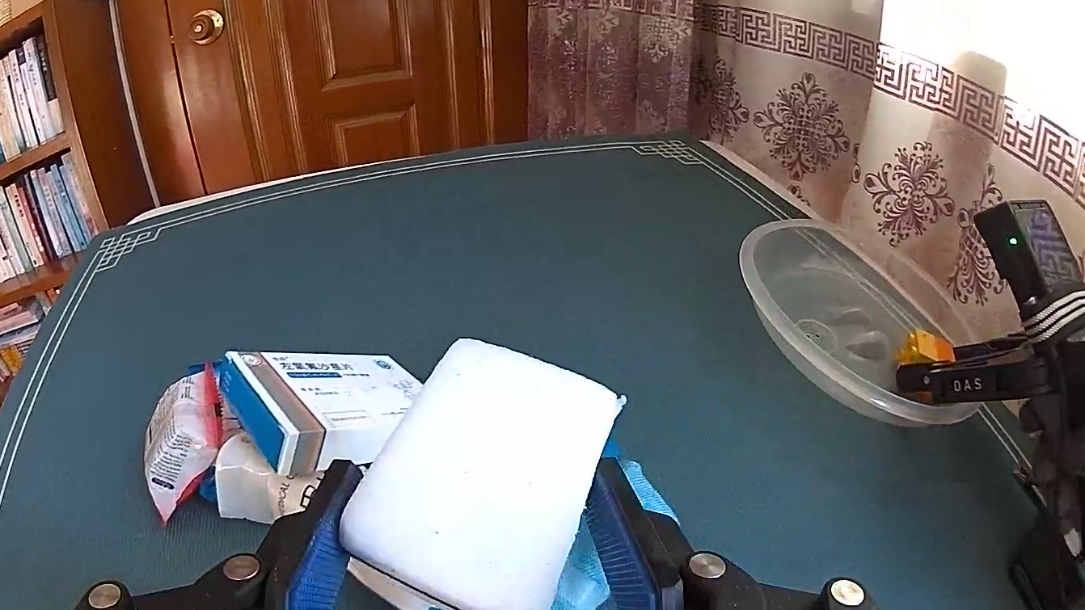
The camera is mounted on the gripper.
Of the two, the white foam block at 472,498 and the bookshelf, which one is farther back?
the bookshelf
